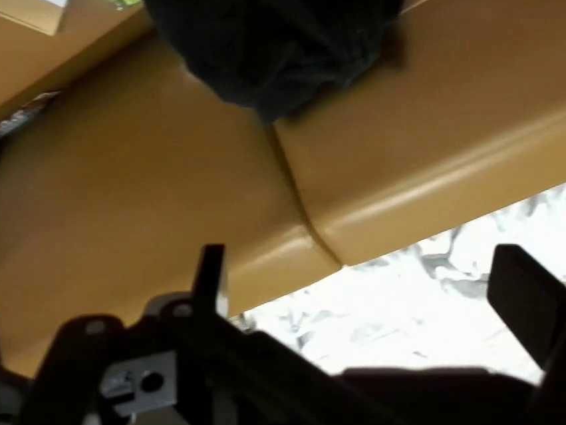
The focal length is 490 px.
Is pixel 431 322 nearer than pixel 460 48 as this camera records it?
No

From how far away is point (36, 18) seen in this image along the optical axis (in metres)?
0.70

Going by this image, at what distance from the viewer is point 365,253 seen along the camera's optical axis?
2.230 ft

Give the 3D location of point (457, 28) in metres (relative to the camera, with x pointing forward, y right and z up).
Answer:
(0.560, 0.197, 0.208)

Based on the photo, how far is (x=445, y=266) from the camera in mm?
1048

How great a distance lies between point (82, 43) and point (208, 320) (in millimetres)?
818

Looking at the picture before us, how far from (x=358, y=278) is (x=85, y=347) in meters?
1.00

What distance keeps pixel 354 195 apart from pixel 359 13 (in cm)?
20.6

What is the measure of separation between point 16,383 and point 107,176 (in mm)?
948

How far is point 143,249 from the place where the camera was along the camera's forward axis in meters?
0.70

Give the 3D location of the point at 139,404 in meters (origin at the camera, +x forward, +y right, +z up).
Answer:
(0.113, -0.034, -0.045)

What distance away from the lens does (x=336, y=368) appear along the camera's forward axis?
1.24 metres

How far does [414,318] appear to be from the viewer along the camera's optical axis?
113.3 cm

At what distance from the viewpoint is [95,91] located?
0.83 metres

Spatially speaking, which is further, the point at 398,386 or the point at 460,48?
the point at 460,48

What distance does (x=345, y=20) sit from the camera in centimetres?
52.6

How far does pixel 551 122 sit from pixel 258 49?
1.053 feet

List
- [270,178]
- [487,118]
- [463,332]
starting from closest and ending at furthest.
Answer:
[487,118], [270,178], [463,332]

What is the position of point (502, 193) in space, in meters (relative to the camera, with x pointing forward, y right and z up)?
(0.607, 0.270, 0.023)

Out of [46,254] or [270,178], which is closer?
[270,178]

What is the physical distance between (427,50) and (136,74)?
469 millimetres

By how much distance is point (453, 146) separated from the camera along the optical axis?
21.92 inches

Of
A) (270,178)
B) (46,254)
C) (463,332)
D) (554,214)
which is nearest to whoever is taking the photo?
(270,178)
